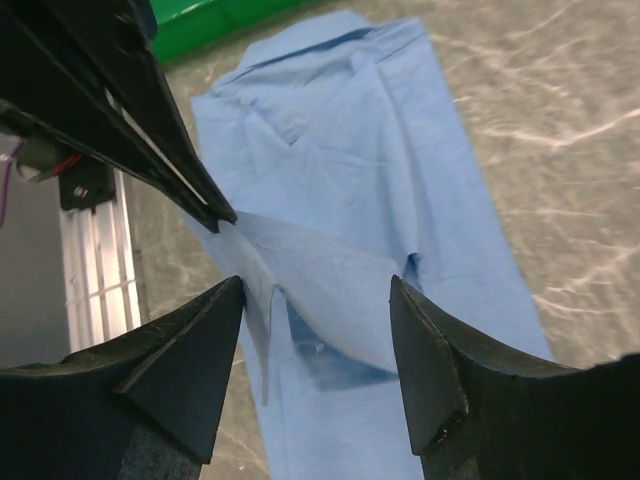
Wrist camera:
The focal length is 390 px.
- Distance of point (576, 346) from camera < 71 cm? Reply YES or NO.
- YES.
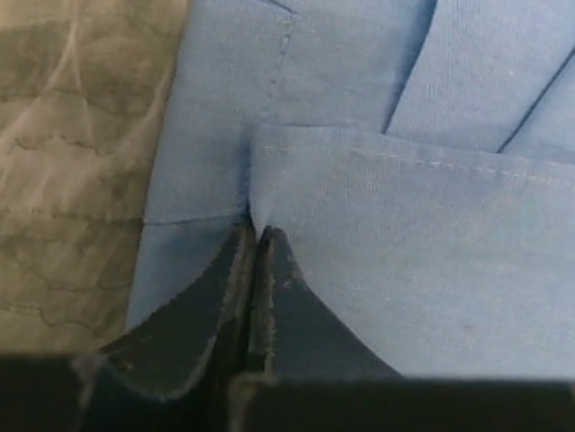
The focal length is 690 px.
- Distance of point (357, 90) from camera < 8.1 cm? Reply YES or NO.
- NO.
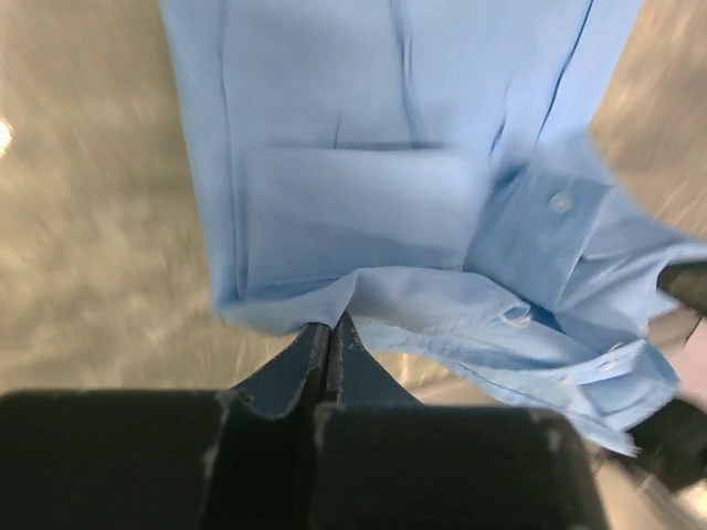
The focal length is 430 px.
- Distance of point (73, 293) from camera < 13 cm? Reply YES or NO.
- NO.
